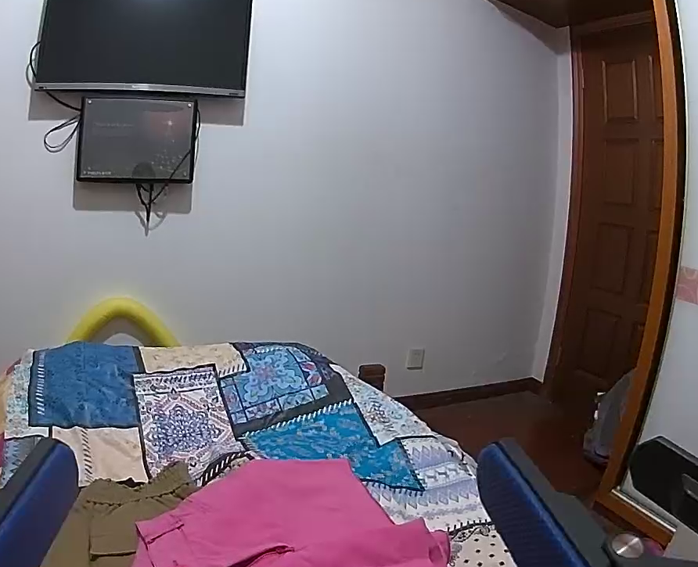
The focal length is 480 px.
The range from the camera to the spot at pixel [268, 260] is 177 cm.
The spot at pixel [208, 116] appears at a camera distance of 157 cm.
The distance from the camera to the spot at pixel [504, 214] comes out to 227 cm.
